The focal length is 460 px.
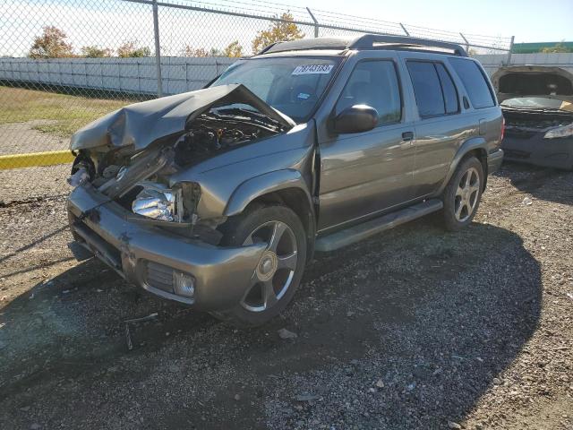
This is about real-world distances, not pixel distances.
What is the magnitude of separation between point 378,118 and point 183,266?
2.08 m

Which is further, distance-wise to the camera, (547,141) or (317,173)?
(547,141)

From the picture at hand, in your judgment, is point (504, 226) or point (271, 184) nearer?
point (271, 184)

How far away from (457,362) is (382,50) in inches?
107

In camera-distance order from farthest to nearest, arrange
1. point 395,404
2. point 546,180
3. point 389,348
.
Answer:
1. point 546,180
2. point 389,348
3. point 395,404

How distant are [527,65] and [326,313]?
26.7 feet

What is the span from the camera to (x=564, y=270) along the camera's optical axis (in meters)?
4.49

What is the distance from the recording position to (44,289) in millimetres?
3723

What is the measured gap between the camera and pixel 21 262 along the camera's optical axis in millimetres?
4211

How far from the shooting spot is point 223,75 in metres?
4.73

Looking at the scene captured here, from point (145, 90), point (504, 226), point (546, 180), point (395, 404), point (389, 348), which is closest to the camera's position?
point (395, 404)

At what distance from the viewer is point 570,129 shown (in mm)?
8172

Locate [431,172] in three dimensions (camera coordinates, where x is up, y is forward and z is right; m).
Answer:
(0.44, 4.77, 1.49)

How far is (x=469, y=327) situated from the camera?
11.3 feet

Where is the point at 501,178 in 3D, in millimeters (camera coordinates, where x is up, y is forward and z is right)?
(641, 8172, 3809)

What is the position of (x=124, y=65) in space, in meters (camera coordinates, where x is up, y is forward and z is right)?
(7.76, 24.03, -8.45)

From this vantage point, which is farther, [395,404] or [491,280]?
[491,280]

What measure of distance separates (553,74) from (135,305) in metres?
9.13

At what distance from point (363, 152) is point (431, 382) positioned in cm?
186

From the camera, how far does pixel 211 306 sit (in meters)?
2.85

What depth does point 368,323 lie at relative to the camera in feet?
11.3

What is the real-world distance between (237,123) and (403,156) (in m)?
1.69

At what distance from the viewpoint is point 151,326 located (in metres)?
3.27
